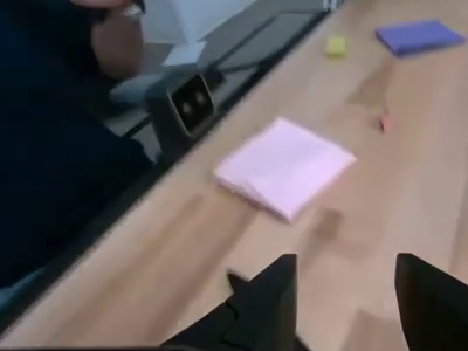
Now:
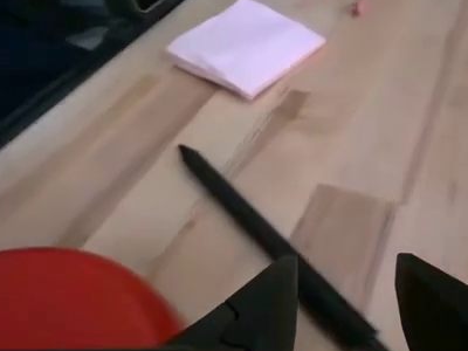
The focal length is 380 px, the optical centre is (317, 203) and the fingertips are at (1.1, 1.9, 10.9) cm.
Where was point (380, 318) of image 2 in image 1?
out of view
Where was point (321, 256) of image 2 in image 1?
out of view
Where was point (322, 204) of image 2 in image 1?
[362, 332]
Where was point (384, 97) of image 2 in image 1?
[414, 216]
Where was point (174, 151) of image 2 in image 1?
[224, 275]
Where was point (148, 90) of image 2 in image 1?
[197, 210]
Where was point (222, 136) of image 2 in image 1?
[266, 258]
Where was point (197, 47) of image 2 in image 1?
[239, 171]
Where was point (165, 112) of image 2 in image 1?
[213, 234]
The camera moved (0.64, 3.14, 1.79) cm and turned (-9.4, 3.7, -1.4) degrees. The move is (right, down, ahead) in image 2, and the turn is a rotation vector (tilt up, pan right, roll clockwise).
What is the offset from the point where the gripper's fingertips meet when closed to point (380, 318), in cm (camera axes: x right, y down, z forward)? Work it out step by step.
In image 1: out of view, so can't triangulate
Estimated depth ≈ 13.9 cm
Right of the camera = (x − centre x) × depth ÷ focal length = (380 − 317) × 13.9 ÷ 380 = 2.3 cm
Down from the camera = (y − centre y) × depth ÷ focal length = (318 − 203) × 13.9 ÷ 380 = 4.2 cm
Offset = (right, down, depth) − fingertips = (2.3, 4.2, 13.9) − (1.1, 1.9, 10.9) = (1.2, 2.3, 3.0) cm
Between the fingers? no
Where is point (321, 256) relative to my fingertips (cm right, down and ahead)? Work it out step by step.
In image 1: out of view, so can't triangulate
Estimated depth ≈ 15.6 cm
Right of the camera = (x − centre x) × depth ÷ focal length = (321 − 317) × 15.6 ÷ 380 = 0.2 cm
Down from the camera = (y − centre y) × depth ÷ focal length = (256 − 203) × 15.6 ÷ 380 = 2.2 cm
Offset = (right, down, depth) − fingertips = (0.2, 2.2, 15.6) − (1.1, 1.9, 10.9) = (-0.9, 0.3, 4.7) cm
Between the fingers? no
